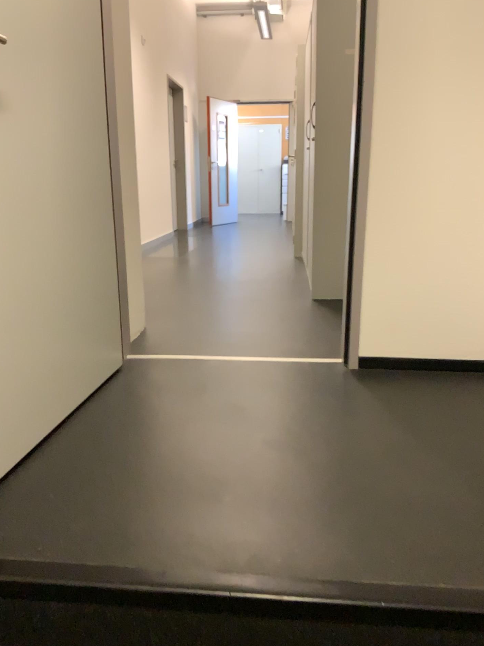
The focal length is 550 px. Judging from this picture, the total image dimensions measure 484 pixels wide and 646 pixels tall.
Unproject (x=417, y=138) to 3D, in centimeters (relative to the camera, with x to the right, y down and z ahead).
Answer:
(62, -65, 193)

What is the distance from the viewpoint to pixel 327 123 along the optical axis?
3.26 metres

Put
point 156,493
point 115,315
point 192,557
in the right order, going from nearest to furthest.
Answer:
point 192,557 < point 156,493 < point 115,315

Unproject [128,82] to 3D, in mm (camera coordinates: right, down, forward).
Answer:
(-510, -1079, 2441)

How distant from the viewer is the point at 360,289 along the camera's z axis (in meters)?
2.08

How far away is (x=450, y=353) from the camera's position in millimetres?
2124

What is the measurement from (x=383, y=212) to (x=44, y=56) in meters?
1.22

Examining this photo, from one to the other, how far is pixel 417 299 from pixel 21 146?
145 cm

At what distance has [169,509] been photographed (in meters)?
1.24

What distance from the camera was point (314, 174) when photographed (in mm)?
3350

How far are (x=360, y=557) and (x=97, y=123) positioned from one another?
1594mm

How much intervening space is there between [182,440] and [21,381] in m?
0.46

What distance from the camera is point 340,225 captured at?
3.31 metres

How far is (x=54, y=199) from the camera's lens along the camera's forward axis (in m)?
1.57

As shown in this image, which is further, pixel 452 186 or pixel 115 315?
pixel 115 315

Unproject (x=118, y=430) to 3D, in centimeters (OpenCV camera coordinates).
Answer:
(-37, 32, 163)

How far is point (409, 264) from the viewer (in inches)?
80.4

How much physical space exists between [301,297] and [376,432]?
192 cm

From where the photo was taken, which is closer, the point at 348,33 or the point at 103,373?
the point at 103,373

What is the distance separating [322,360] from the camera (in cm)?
223

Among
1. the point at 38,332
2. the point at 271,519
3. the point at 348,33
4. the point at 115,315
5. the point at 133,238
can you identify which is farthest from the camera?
the point at 348,33

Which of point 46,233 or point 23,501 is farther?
point 46,233

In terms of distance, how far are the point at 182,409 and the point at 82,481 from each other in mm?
482
